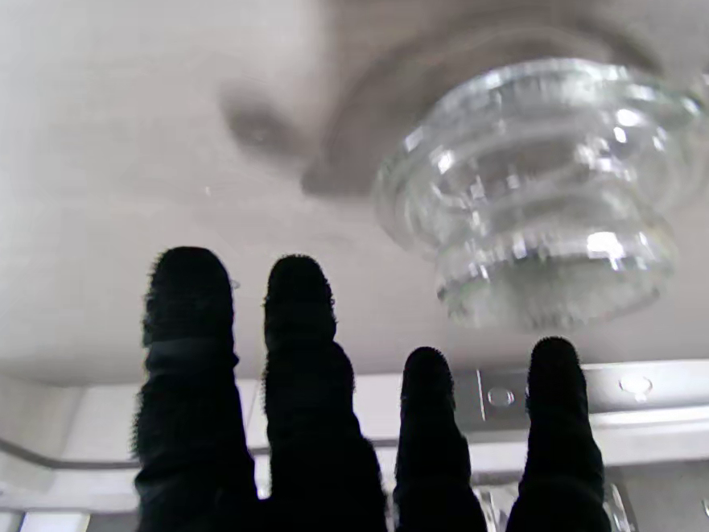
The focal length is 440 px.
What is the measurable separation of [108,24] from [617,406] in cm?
49.2

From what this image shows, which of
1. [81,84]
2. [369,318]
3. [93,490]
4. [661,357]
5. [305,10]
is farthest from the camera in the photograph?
[93,490]

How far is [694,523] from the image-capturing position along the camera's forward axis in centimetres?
35.4

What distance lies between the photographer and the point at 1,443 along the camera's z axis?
0.47m

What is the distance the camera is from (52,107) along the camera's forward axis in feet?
0.40

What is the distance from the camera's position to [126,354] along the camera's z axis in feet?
1.23

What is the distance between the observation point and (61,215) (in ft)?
0.57

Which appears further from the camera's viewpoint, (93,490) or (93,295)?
(93,490)

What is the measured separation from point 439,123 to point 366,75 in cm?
2.4

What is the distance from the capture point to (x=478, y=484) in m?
0.41

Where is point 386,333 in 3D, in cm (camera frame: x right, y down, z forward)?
(2.5, 4.9, 31.9)

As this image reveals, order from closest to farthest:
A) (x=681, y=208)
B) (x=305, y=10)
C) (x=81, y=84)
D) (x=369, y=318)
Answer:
(x=305, y=10) → (x=81, y=84) → (x=681, y=208) → (x=369, y=318)

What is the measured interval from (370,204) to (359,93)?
5.2cm

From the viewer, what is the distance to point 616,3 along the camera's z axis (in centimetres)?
8.4

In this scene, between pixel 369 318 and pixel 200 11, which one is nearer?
pixel 200 11

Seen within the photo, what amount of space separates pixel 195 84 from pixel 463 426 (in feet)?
1.34

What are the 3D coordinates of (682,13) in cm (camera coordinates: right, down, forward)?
(7.0, -5.4, 8.5)

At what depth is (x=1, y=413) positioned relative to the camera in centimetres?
46.8

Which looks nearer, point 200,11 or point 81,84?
point 200,11

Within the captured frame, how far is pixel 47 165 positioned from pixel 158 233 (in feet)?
0.15

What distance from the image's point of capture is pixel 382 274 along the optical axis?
21.8cm

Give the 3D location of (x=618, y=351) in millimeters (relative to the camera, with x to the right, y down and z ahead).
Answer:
(236, 77, 369)

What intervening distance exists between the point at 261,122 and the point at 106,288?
0.16m
